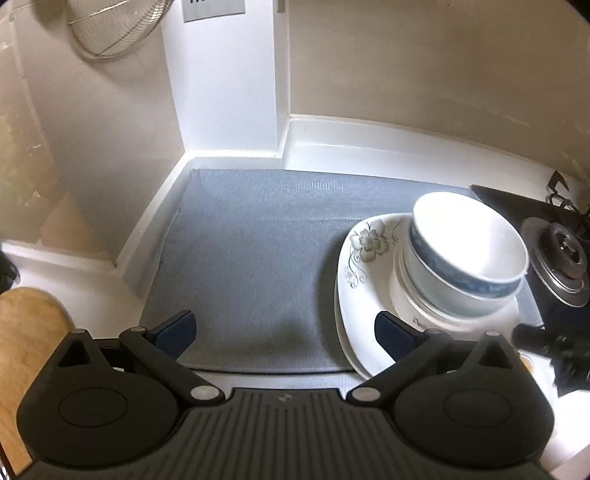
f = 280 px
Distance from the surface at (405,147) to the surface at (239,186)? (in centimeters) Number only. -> 31.9
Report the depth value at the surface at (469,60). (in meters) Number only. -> 0.313
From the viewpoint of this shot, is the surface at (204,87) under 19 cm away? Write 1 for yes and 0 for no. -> 0
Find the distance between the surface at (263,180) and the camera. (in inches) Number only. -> 14.6
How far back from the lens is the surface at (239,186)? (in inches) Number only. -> 14.3
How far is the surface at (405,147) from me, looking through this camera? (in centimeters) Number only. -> 45.6
